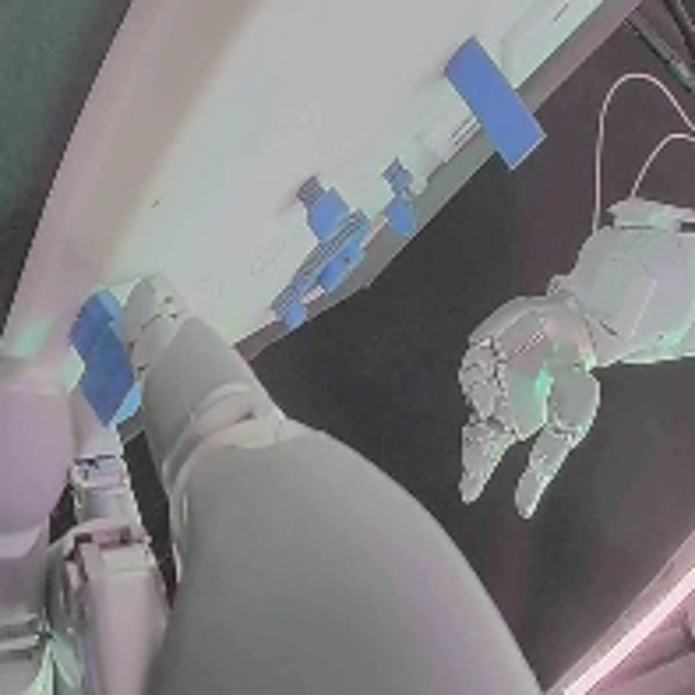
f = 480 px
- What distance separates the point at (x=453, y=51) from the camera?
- Somewhere near 15.9 cm.
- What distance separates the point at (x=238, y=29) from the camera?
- Somewhere near 7.2 cm.
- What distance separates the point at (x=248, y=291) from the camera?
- Somewhere near 25.5 cm.
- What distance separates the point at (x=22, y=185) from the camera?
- Somewhere near 7.8 cm.
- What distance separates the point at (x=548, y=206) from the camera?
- Somewhere near 81.7 cm.
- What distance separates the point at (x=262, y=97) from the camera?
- Somewhere near 9.3 cm.
